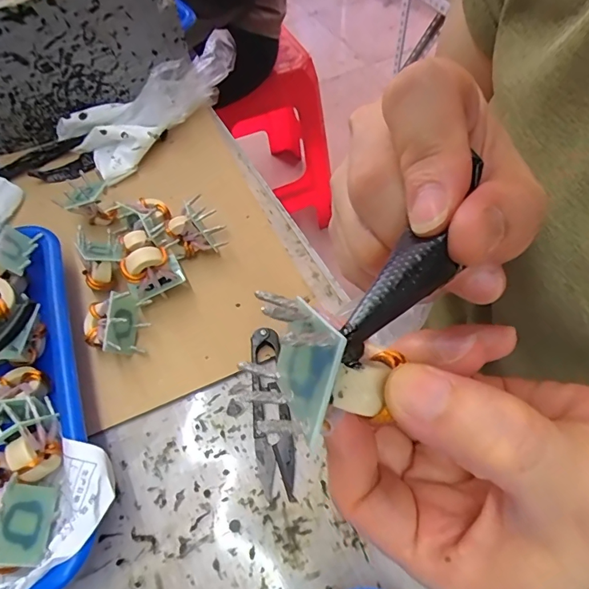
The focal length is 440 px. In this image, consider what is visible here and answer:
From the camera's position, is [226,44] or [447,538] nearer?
[447,538]

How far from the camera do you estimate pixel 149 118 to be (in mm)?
397

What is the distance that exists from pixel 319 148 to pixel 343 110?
550 mm

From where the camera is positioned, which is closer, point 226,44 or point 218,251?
point 218,251

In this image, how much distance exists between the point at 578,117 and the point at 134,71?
37.5 cm

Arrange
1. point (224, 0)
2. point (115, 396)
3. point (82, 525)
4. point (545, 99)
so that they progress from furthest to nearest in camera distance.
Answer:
point (224, 0)
point (115, 396)
point (82, 525)
point (545, 99)

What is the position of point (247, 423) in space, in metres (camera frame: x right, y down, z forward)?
(-0.029, 0.081, 0.277)

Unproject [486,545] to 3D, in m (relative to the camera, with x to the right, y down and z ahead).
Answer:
(0.050, 0.066, 0.116)

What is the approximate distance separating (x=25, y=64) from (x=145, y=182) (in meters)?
0.13

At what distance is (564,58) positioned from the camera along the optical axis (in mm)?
175

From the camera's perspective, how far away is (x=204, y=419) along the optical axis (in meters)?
0.28

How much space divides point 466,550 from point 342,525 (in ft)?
0.46

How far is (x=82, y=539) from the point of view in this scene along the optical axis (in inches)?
8.52

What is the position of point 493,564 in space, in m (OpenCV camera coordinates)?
(0.052, 0.070, 0.115)

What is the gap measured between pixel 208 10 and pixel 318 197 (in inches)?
23.13

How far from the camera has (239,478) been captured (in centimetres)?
26.0

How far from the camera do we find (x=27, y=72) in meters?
0.38

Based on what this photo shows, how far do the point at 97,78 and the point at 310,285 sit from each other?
10.87 inches

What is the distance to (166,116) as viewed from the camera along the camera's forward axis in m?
0.40

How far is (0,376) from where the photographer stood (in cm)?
28.1

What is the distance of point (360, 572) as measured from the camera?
0.759 ft

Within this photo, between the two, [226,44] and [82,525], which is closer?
[82,525]

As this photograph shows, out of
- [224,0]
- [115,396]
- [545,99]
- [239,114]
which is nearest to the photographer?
[545,99]
